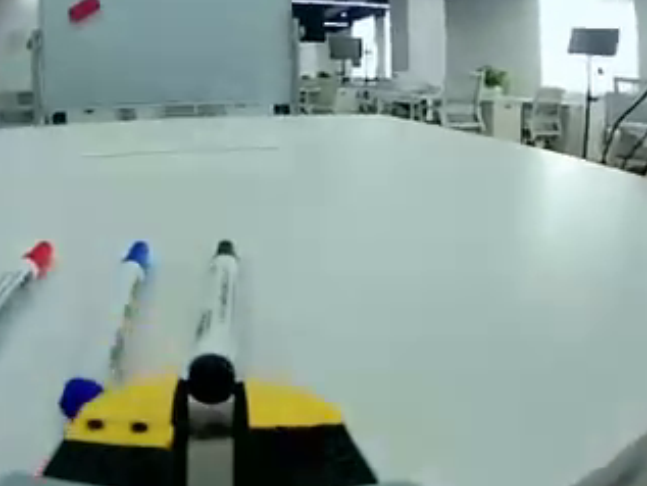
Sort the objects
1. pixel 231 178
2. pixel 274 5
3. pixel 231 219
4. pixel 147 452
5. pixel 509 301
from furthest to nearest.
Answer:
pixel 274 5
pixel 231 178
pixel 231 219
pixel 509 301
pixel 147 452

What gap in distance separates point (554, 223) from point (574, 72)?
549.2 centimetres

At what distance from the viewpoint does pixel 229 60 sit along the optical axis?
4.329 feet

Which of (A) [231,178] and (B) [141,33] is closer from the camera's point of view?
(A) [231,178]

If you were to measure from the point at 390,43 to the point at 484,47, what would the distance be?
153.1cm

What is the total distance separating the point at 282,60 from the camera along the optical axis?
1.37 meters

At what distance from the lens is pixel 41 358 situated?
131mm

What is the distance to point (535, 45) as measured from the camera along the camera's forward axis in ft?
16.03

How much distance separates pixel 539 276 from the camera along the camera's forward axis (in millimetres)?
218

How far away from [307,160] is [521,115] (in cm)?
436.9

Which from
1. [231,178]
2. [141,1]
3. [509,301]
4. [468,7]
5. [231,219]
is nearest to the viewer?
[509,301]

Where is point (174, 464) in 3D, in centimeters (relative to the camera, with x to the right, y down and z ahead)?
(-2.4, 4.2, 6.8)

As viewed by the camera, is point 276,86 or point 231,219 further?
point 276,86

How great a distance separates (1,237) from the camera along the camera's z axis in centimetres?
23.1

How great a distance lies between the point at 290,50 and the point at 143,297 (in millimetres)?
1359

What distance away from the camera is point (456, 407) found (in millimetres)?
130

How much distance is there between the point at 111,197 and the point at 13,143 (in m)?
0.57

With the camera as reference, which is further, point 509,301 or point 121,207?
point 121,207

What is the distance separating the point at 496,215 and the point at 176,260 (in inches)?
9.38

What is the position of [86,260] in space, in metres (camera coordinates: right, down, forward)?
(-0.131, 0.013, 0.215)

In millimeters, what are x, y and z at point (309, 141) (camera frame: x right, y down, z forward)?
(-21, -162, 680)

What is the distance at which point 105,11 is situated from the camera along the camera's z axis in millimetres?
1127

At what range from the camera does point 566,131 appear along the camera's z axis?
421.0cm
